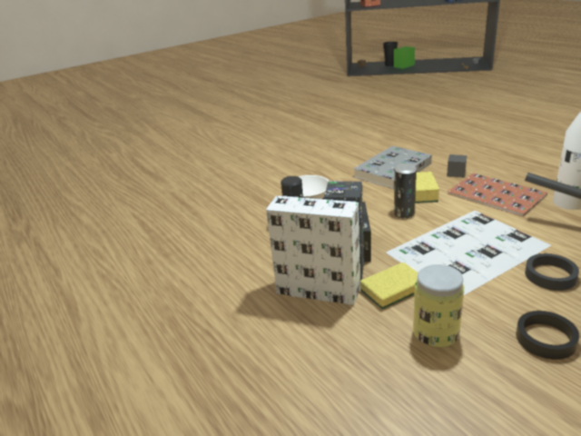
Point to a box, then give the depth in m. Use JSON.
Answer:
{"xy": [315, 248], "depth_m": 0.957}

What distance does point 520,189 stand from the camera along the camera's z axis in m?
1.328

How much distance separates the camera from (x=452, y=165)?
1.428 meters

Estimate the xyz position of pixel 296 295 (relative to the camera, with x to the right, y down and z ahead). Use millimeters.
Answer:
(12, 160, 1033)

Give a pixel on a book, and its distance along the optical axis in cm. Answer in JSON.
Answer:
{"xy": [497, 194], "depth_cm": 131.3}

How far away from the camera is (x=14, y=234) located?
1375 millimetres

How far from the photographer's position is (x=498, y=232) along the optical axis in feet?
3.863

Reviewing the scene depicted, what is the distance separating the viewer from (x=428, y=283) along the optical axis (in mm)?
833

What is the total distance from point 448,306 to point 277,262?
1.125 feet

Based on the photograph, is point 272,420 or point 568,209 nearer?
point 272,420

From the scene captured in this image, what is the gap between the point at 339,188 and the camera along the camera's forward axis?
98.6cm

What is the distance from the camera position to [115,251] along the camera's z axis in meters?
1.255

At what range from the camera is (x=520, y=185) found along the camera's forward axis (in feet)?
4.413

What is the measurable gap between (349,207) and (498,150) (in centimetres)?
87.2

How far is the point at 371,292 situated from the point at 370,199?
1.418ft

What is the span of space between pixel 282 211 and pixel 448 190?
2.015 feet

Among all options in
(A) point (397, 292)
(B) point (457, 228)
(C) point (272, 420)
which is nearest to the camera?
(C) point (272, 420)

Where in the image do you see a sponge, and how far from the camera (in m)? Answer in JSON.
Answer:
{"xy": [390, 285], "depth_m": 0.998}

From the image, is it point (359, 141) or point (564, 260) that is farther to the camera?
point (359, 141)

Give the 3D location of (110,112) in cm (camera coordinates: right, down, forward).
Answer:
(-83.7, -49.1, 232.9)
